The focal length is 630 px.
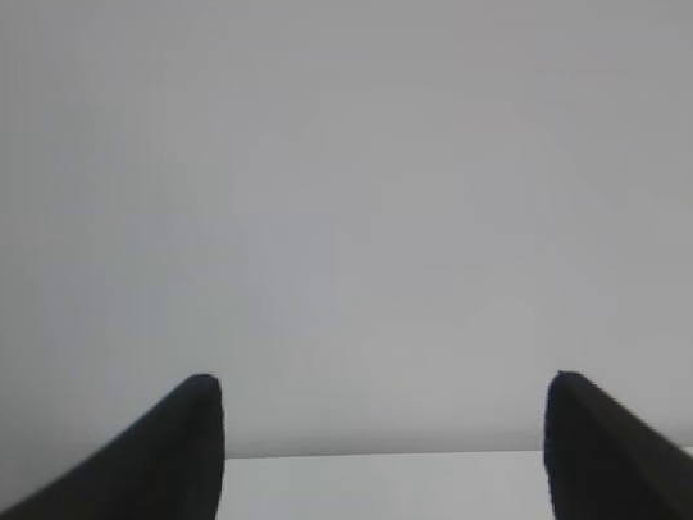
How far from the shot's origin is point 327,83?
36.2cm

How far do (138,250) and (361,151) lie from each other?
173mm

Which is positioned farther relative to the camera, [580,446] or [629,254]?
[629,254]

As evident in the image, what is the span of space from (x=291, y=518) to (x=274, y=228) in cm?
20.8

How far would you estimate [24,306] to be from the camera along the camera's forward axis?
47.7 centimetres

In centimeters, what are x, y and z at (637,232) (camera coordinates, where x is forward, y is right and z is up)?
(38.7, 18.1, 1.7)

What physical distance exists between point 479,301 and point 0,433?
1.383 feet

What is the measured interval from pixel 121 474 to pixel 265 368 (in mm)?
408

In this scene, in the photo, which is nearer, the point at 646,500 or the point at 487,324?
the point at 646,500

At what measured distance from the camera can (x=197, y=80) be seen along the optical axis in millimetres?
370

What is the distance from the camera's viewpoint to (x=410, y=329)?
1.475 ft

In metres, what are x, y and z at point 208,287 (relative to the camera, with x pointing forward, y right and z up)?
(0.449, -0.097, -0.019)

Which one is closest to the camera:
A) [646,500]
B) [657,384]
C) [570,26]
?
[646,500]

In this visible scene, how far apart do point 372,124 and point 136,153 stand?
5.88 inches

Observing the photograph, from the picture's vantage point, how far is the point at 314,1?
13.34 inches

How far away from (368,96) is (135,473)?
0.308m

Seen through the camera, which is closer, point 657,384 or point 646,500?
point 646,500

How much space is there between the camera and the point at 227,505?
0.474 metres

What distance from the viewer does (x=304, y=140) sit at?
1.253ft

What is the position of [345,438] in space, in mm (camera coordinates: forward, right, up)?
(516, -1, -146)

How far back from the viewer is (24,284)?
0.466 meters

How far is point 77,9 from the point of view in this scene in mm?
357

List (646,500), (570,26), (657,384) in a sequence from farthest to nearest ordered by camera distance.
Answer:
(657,384)
(570,26)
(646,500)
